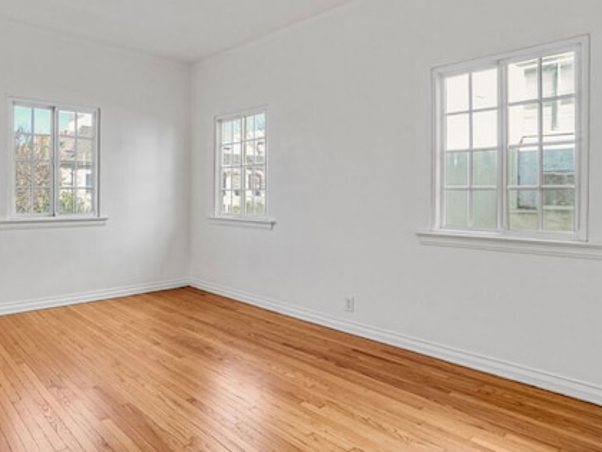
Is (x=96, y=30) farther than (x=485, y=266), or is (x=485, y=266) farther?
(x=96, y=30)

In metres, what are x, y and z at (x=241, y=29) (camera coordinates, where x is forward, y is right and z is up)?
(4.53, -0.62, 2.01)

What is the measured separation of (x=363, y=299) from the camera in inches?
157

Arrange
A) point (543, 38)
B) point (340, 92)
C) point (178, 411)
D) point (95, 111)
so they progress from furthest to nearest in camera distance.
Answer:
point (95, 111), point (340, 92), point (543, 38), point (178, 411)

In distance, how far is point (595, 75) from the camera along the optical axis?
284 centimetres

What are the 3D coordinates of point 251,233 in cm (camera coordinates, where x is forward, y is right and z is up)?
(499, -56, -7)

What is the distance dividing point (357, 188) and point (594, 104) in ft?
5.58

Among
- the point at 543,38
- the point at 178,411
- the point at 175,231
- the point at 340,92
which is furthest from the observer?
the point at 175,231

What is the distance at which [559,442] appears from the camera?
8.01 ft

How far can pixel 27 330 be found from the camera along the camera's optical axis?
3.76 m

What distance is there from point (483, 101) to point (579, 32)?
2.17ft

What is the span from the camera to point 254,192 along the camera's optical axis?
5050 millimetres

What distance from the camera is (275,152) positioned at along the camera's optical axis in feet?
15.3

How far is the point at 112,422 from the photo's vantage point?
7.65 feet

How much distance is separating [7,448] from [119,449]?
52cm

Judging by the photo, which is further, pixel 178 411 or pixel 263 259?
pixel 263 259

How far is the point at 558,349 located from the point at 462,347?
1.95ft

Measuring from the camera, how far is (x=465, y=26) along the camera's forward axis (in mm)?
3318

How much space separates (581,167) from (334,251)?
6.36 ft

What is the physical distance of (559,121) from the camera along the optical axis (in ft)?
9.97

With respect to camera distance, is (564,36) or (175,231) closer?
(564,36)

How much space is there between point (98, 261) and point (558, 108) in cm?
446

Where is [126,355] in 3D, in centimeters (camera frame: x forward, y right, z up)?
(331, -130, -95)
